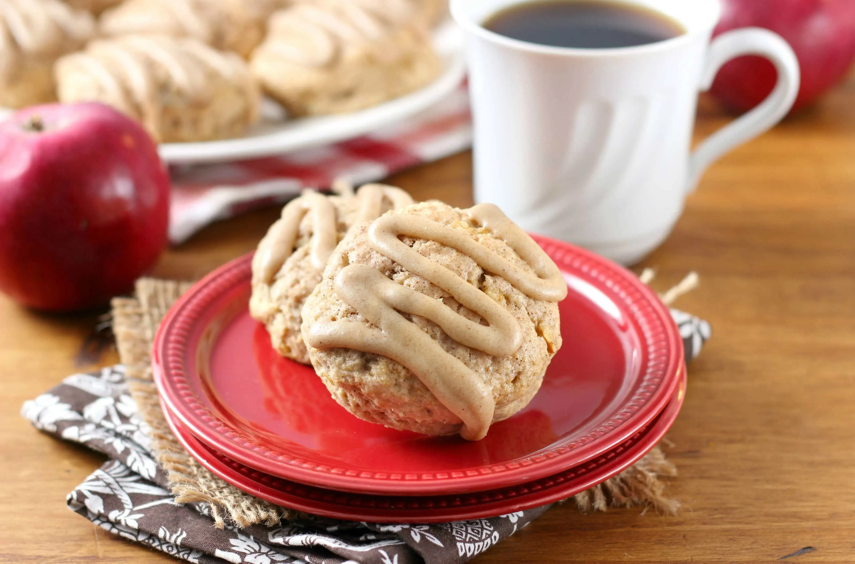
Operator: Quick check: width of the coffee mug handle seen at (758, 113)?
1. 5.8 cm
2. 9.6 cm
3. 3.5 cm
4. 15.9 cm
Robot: 3
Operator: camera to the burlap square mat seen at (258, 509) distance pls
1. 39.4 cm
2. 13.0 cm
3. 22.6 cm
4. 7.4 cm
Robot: 1
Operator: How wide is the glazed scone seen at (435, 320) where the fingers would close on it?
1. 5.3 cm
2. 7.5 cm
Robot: 2
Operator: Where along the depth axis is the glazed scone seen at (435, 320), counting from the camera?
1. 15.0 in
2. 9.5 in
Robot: 1
